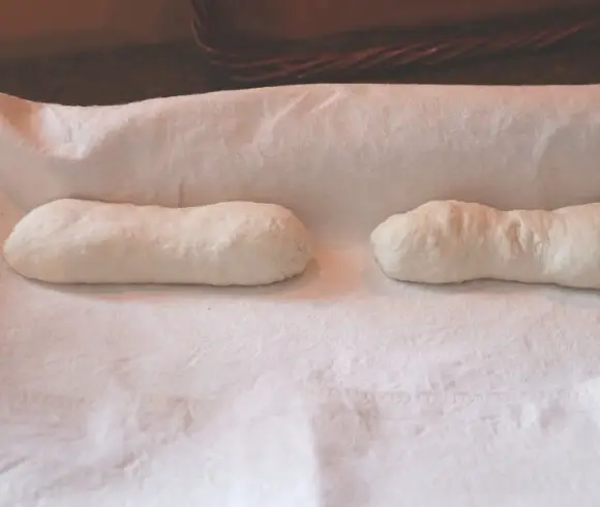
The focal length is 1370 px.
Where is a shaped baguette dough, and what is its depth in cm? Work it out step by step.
Location: (157, 244)
Endpoints: (4, 244), (308, 244)
Apparent span = 308 - 4 = 304 px
Actual span: about 23.5 cm
Distance = focal length * actual span / apparent span = 1370 * 23.5 / 304 = 105.9 cm
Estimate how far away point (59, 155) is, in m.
1.073
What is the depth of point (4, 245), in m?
1.071
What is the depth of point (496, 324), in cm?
105.3
